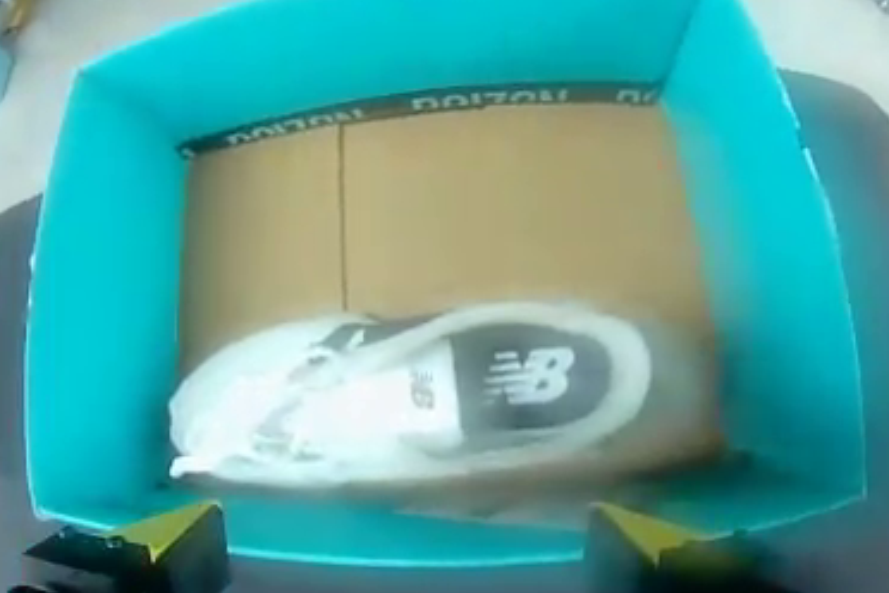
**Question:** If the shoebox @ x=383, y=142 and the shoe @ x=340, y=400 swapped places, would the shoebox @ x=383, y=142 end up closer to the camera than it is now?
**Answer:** yes

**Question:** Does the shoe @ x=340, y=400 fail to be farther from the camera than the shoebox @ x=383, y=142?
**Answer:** yes

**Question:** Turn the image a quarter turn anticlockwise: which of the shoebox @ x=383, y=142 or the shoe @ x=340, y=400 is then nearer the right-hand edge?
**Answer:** the shoe

